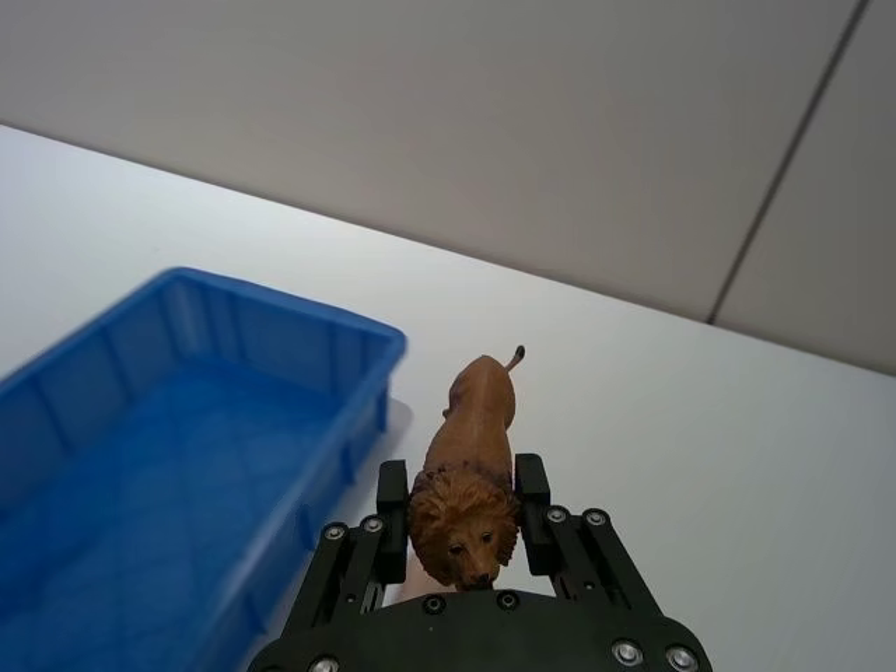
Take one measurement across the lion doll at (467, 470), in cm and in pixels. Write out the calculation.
True size: about 2.6 cm
Edge pixels: (421, 469), (511, 471)
Size in the image = sqrt((511 - 421)^2 + (471 - 469)^2) = 90 px
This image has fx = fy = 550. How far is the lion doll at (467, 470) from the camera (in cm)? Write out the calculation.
Depth = focal length * true size / size in the image = 550 * 2.6 / 90 = 15.9 cm
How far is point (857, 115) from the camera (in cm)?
38.8
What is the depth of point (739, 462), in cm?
38.8
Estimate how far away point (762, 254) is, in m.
0.465
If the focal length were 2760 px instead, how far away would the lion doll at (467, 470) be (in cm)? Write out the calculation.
Depth = focal length * true size / size in the image = 2760 * 2.6 / 90 = 79.7 cm
